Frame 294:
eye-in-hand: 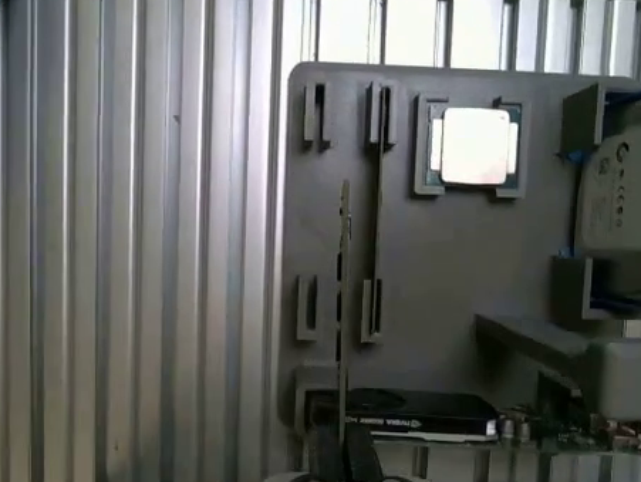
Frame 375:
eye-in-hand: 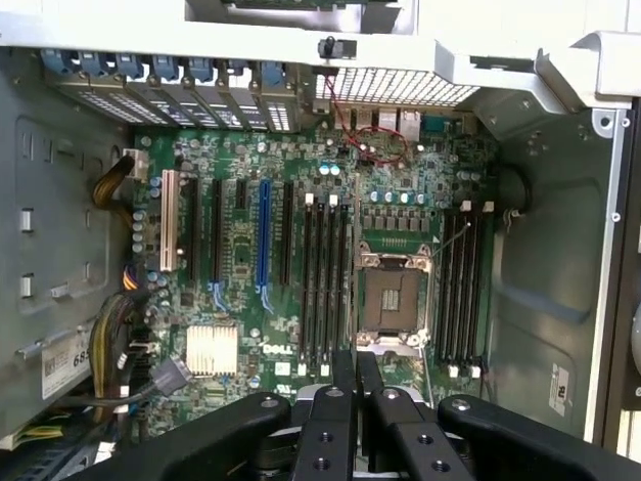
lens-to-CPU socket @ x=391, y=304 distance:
36.4 centimeters
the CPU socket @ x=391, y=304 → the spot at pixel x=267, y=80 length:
21.9 centimeters
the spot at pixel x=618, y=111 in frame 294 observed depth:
30.3 centimeters
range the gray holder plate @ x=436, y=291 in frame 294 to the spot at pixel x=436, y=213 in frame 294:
4.5 centimeters
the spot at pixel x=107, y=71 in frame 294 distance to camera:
33.3 centimeters
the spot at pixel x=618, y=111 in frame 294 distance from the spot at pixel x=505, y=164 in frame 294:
6.1 centimeters
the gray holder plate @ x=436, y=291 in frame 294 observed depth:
33.6 centimeters
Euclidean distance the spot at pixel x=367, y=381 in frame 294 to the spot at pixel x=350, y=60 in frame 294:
19.1 centimeters
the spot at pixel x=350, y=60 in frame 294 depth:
34.0 centimeters
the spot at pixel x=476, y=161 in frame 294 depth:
32.4 centimeters
